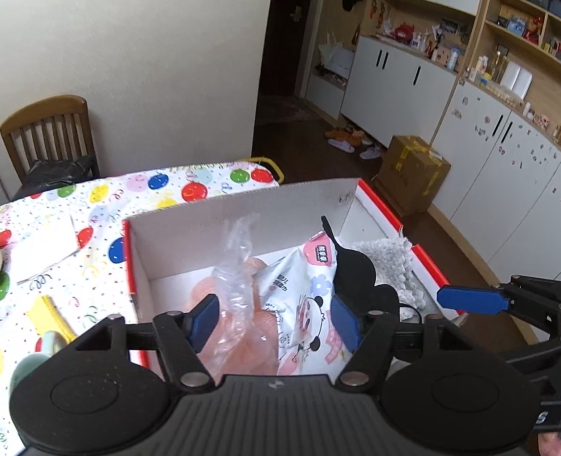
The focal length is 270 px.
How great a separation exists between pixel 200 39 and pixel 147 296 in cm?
101.6

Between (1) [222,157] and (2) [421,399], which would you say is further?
(1) [222,157]

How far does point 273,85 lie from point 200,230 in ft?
9.555

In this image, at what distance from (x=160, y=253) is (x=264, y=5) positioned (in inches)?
42.90

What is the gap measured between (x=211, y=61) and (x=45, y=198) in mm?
855

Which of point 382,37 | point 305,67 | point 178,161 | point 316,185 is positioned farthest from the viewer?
point 305,67

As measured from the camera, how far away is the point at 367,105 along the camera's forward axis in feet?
6.751

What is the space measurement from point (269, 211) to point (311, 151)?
1920 mm

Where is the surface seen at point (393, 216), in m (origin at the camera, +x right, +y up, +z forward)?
(0.128, 0.013, 0.292)

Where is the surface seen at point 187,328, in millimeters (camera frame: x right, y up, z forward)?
(-36, -39, 96)

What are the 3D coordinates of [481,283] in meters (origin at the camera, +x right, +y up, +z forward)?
(1.311, -0.347, 1.391)

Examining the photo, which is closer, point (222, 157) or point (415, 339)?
point (415, 339)

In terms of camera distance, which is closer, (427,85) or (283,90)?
(427,85)

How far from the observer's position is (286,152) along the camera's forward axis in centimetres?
204.7

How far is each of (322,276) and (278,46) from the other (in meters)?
2.943

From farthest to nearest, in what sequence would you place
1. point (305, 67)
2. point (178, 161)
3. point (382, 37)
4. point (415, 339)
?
point (305, 67), point (382, 37), point (178, 161), point (415, 339)

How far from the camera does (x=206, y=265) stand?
0.331 meters

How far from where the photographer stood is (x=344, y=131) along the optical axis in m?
2.317

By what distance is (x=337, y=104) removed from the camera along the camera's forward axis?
2412 mm

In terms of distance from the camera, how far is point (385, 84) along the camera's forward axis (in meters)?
1.816

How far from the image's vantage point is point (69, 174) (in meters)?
0.768

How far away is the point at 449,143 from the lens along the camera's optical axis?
1480 mm

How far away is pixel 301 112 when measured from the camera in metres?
2.650
